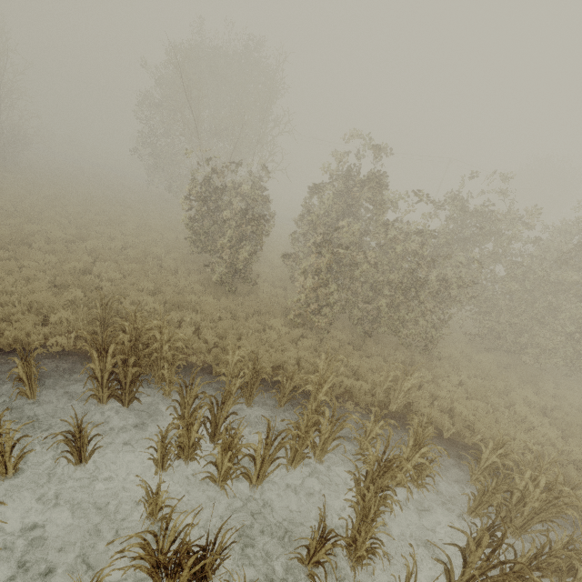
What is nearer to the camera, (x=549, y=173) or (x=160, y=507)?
(x=160, y=507)

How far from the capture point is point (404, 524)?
559cm

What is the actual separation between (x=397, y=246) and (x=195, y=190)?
7.95 meters

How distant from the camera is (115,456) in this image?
545cm

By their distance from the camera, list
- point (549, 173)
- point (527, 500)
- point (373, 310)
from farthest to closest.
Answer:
point (549, 173)
point (373, 310)
point (527, 500)

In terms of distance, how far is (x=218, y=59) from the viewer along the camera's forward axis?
21.6 meters

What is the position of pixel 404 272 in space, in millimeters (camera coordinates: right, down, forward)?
(3897, -642, 10016)

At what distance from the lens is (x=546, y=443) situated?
26.1 ft

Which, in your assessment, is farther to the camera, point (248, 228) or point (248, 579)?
point (248, 228)

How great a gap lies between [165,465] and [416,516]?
4958 mm

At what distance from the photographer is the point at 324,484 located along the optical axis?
5.94 meters

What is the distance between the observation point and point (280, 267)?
16406 mm

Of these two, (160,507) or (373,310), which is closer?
(160,507)

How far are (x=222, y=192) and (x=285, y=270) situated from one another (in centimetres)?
628

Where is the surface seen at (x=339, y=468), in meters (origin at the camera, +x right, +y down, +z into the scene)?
(1.05, 3.85, 6.31)

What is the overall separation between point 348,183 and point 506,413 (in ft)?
31.5

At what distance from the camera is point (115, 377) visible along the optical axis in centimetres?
575

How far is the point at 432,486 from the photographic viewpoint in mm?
5863

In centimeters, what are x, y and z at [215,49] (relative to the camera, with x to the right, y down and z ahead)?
(-560, -1803, 2173)

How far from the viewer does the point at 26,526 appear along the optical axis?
170 inches

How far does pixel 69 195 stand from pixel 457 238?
77.3ft

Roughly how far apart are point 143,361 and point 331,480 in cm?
461

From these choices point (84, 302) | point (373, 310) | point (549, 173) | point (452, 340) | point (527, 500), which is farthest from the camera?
point (549, 173)
